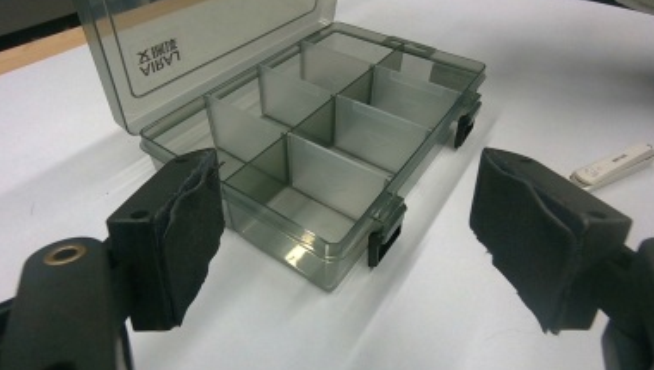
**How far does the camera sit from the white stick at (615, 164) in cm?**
approx. 23.7 cm

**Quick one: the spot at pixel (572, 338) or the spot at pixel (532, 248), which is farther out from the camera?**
the spot at pixel (572, 338)

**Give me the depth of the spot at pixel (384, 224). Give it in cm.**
approx. 16.9 cm

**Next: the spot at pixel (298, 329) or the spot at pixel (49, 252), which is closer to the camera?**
the spot at pixel (49, 252)

